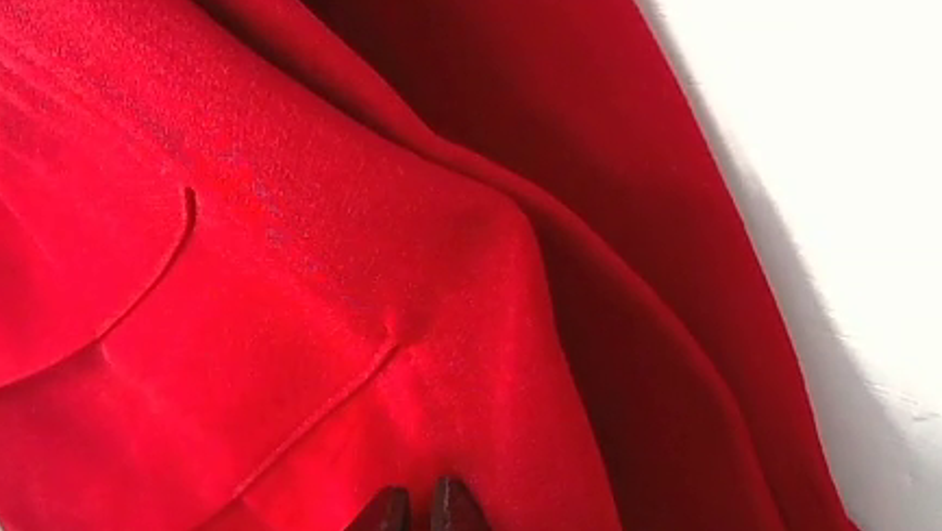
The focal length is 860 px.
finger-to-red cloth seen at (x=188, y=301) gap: 78 mm
